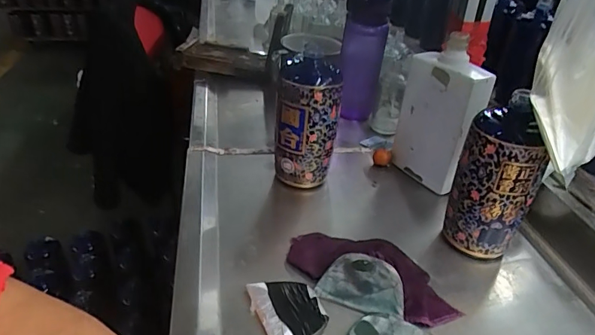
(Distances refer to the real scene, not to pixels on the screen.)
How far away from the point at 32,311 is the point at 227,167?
1.354ft

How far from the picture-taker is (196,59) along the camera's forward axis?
916 mm

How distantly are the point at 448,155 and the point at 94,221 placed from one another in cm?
103.7

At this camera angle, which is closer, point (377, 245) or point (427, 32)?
point (377, 245)

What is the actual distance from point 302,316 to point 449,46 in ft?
1.264

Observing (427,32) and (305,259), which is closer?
(305,259)

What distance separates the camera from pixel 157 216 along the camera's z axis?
45.87 inches

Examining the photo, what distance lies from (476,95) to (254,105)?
415 mm

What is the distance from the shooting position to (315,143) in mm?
561

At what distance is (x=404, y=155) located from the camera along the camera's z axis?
0.642 metres

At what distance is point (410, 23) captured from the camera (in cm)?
119.7

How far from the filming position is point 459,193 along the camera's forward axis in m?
0.481

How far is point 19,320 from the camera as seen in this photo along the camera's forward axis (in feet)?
0.837

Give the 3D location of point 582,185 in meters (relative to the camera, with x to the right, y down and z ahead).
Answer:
(0.394, 0.025, 0.605)

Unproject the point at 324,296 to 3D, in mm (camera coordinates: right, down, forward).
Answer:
(27, 129, 436)

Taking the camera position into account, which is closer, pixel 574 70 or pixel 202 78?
pixel 574 70

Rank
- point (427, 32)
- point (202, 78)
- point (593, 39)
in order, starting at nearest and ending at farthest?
1. point (593, 39)
2. point (202, 78)
3. point (427, 32)

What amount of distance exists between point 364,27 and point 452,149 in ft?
0.907

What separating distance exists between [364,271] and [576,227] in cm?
29.5

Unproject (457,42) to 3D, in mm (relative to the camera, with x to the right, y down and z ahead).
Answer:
(203, -159, 556)

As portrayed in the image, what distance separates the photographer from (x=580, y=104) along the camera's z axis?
0.386 m

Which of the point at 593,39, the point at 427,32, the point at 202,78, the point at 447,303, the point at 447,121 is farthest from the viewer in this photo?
the point at 427,32

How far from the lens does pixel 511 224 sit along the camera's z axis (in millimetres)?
474
